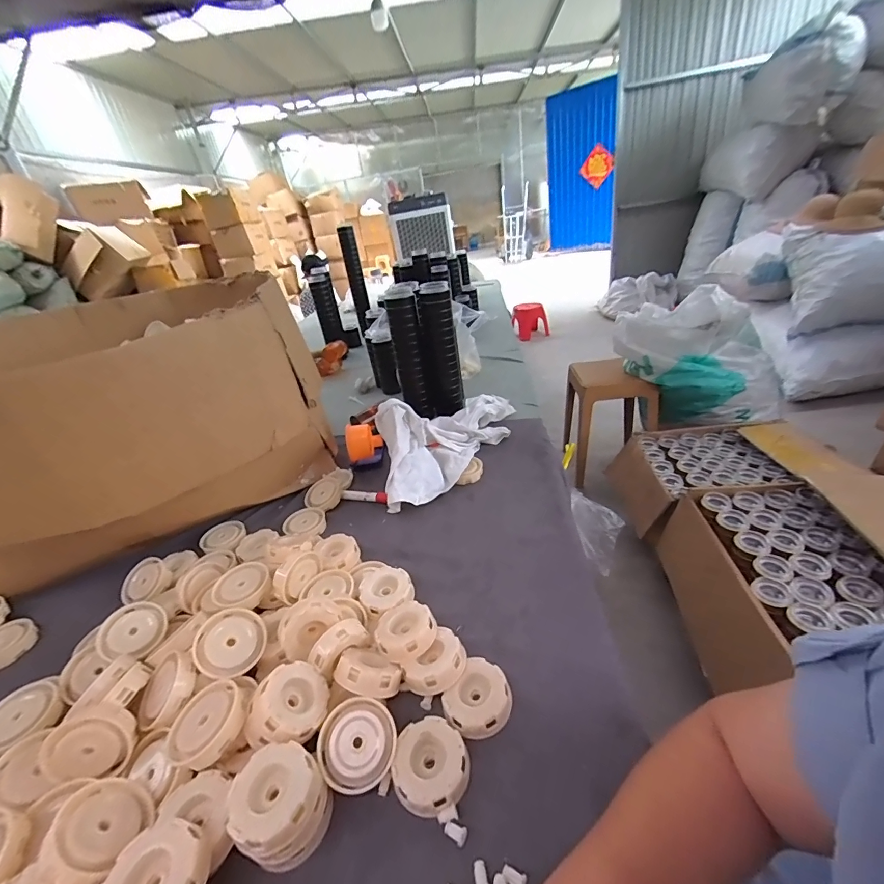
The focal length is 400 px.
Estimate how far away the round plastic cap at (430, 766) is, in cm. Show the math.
Endpoints: (430, 715), (430, 818)
Actual span ≈ 9.1 cm
Apparent span = 818 - 715 = 103 px
Distance from the camera = focal length × actual span / apparent span = 400 × 9.1 / 103 = 35.3 cm
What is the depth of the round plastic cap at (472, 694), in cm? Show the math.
Endpoints: (501, 669), (458, 731)
Actual span ≈ 7.4 cm
Apparent span = √((501 - 458)² + (731 - 669)²) = 75 px
Distance from the camera = focal length × actual span / apparent span = 400 × 7.4 / 75 = 39.5 cm
